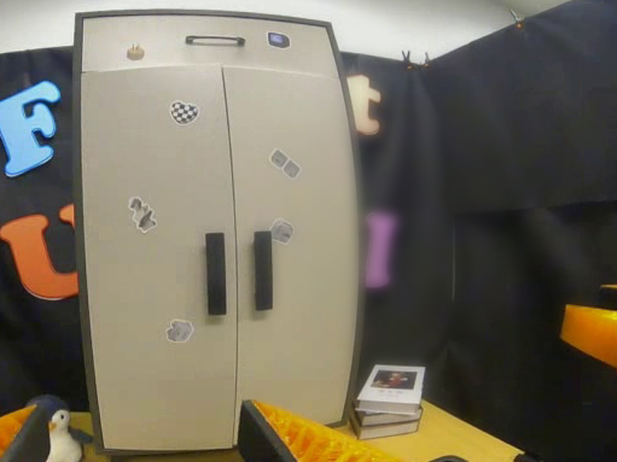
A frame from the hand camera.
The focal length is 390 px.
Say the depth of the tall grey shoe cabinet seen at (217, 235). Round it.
24 inches
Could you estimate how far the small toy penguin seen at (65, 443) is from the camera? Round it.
24 inches
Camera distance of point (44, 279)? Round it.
39 inches
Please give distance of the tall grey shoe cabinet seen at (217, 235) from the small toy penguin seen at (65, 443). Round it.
25 inches
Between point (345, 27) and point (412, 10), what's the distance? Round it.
24 inches
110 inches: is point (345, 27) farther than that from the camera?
no
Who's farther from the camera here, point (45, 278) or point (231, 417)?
point (45, 278)
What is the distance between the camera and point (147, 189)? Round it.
23 inches
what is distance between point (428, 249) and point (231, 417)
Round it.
42 inches
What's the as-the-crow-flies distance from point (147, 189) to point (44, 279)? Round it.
29 inches
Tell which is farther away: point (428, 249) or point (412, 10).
point (412, 10)
